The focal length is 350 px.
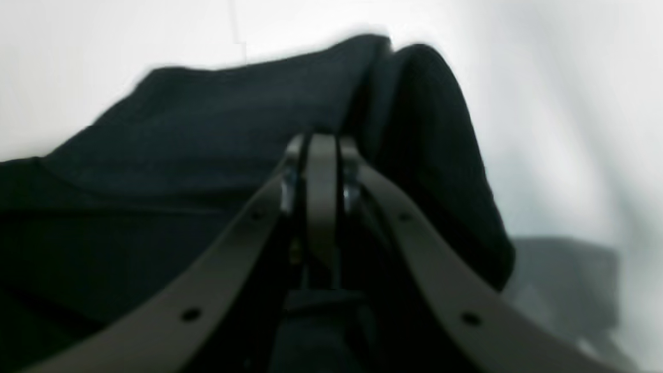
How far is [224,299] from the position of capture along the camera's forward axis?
60mm

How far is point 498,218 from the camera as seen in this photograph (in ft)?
0.512

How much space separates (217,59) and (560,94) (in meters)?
0.186

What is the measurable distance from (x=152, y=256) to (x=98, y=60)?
163 millimetres

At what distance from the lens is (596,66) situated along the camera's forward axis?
145 mm

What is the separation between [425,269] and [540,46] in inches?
5.31

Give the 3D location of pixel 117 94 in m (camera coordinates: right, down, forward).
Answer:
(-0.158, -0.068, 0.257)

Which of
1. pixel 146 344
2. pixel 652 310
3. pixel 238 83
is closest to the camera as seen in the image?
pixel 146 344

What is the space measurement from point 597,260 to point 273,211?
5.69 inches

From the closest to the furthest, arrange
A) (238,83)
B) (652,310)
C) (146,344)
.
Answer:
1. (146,344)
2. (652,310)
3. (238,83)

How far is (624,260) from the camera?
0.145 metres

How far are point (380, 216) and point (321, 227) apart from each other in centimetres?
1.7

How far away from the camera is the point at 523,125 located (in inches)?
6.15

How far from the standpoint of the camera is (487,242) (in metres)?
0.155

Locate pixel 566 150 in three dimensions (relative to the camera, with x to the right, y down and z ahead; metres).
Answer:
(0.101, -0.015, 0.151)

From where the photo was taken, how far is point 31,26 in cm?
29.0

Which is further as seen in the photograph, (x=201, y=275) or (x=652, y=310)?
(x=652, y=310)

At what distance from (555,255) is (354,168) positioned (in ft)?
0.372

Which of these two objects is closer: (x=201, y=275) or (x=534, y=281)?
(x=201, y=275)

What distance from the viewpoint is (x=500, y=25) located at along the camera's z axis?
15.8 centimetres

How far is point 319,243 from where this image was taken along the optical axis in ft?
0.310

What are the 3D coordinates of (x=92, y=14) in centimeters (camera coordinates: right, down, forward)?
(-17.8, -12.8, 25.9)

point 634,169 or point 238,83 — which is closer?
point 634,169
